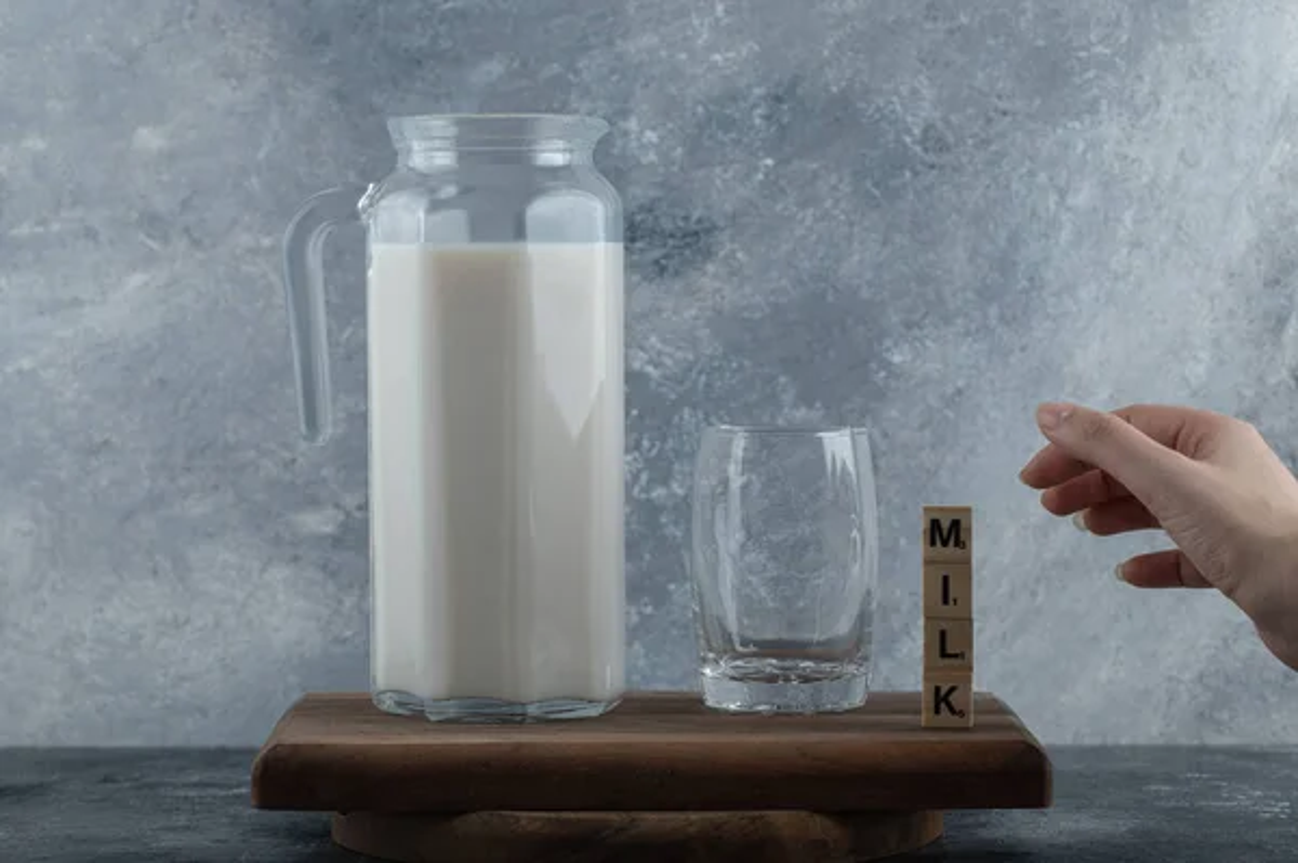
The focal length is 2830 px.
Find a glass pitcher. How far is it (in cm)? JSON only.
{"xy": [485, 414], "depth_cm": 104.7}
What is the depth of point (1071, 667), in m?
1.317
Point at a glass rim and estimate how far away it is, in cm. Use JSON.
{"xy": [496, 128], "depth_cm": 106.7}
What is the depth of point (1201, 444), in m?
1.113
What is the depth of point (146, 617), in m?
1.309
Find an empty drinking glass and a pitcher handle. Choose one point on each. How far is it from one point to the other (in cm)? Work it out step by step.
Empty drinking glass: at (784, 567), depth: about 105.5 cm
Pitcher handle: at (314, 301), depth: about 110.0 cm
Difference in the image plane: about 20.7 cm
Depth difference = 110.0 - 105.5 = 4.5 cm
Distance = sqrt(difference in the image plane^2 + depth difference^2) = sqrt(20.7^2 + 4.5^2) = 21.2 cm
